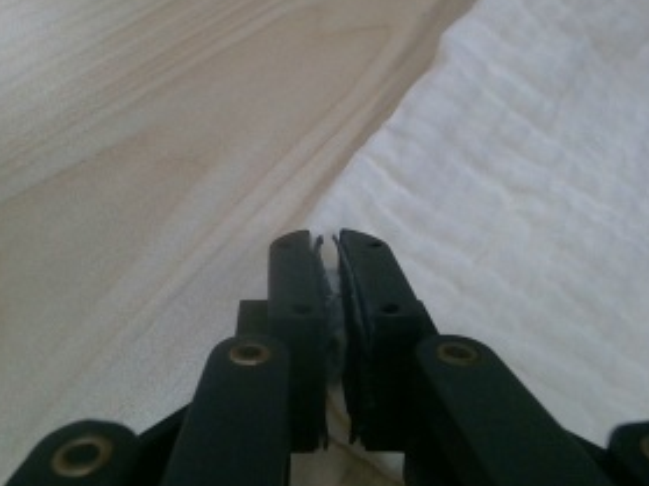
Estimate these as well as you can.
> From where the camera stands, is pixel (454,384) or pixel (189,126) closer?
pixel (454,384)
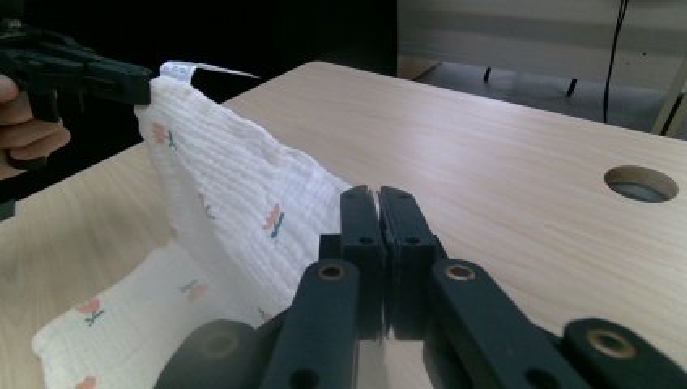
> From where the camera stands, is pixel (307,20) or pixel (47,93) closer?
pixel (47,93)
